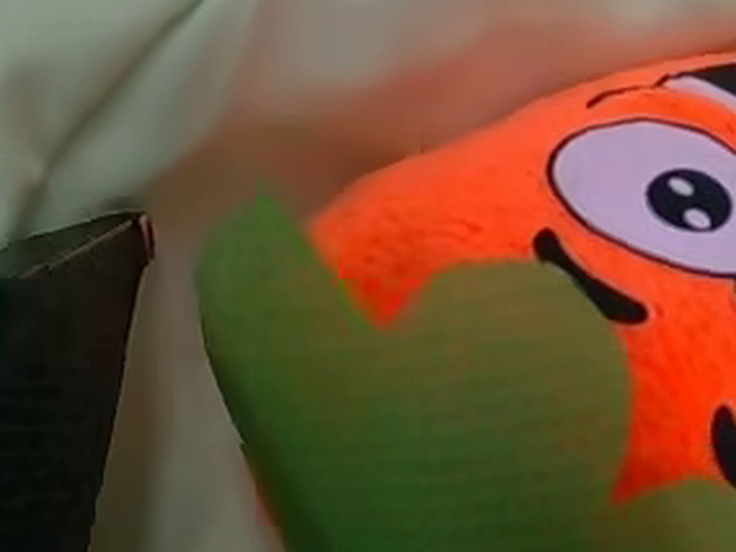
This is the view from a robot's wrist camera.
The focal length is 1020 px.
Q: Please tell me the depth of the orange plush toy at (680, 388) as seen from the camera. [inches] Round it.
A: approximately 3 inches
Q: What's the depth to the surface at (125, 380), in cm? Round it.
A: approximately 10 centimetres
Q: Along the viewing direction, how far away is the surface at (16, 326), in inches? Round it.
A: approximately 3 inches
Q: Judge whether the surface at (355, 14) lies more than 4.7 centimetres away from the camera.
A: yep
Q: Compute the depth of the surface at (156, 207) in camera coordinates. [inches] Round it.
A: approximately 4 inches
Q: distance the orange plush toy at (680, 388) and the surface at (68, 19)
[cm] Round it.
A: approximately 6 centimetres
